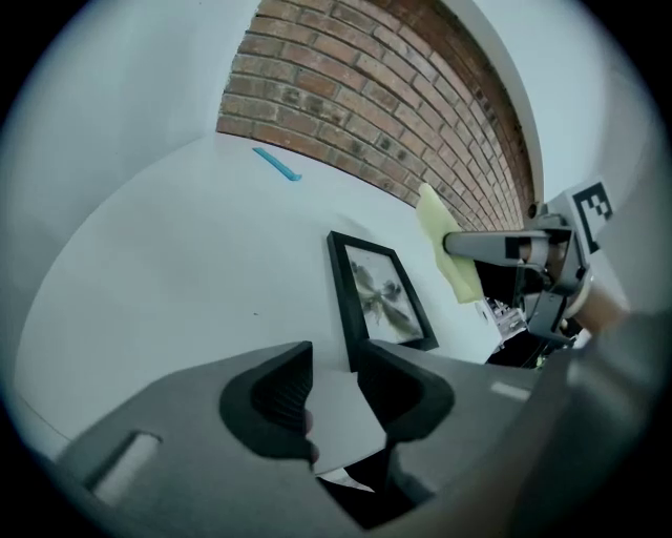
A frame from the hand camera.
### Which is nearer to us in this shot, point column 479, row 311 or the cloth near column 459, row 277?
The cloth near column 459, row 277

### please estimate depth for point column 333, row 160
Approx. 18.1 inches

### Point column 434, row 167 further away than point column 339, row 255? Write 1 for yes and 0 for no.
1

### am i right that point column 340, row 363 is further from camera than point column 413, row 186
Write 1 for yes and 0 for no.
0

